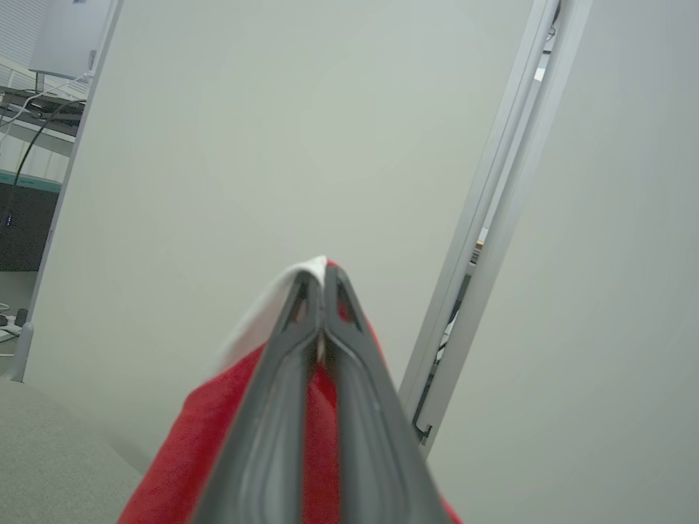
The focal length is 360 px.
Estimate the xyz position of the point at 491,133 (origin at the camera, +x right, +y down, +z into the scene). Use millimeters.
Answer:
(226, -205, 578)

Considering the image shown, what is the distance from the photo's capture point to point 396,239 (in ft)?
2.033

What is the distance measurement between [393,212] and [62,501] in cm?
59.4

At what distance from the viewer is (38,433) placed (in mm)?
449

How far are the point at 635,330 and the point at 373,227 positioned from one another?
0.404m

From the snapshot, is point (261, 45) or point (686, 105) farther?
point (261, 45)

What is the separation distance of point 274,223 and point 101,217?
1.663 feet

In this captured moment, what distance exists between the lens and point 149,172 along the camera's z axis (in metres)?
0.813

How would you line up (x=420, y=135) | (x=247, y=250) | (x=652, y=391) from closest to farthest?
(x=652, y=391) → (x=420, y=135) → (x=247, y=250)

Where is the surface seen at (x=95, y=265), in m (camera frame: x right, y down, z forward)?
(-0.642, 0.008, 0.851)

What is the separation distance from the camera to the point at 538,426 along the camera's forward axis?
53.1 centimetres

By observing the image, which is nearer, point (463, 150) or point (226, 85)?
point (463, 150)

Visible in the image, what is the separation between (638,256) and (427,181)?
1.033 feet

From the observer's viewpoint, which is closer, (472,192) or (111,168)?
(472,192)

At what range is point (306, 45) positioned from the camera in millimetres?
699

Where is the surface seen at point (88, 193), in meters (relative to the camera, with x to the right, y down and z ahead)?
(-0.682, -0.180, 0.878)

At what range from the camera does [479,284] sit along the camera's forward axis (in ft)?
1.877

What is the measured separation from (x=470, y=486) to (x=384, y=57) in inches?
28.86

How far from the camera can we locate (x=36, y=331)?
3.023 ft

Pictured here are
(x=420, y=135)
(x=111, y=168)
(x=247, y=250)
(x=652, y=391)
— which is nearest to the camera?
(x=652, y=391)

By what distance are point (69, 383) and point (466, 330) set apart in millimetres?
965

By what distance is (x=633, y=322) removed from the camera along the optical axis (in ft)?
1.641

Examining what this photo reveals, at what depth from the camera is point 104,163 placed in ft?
2.833
